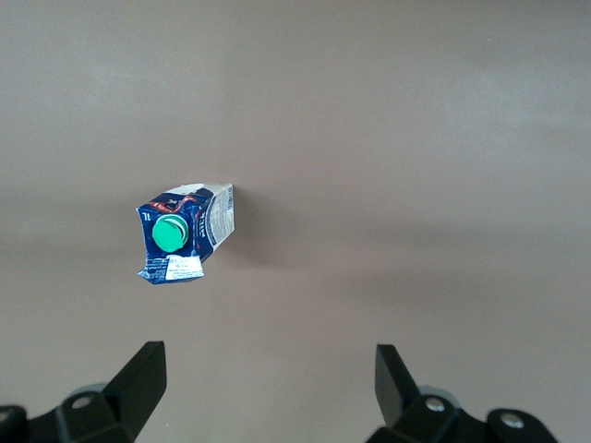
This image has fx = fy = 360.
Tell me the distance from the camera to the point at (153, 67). About 18.8 in
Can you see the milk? Yes
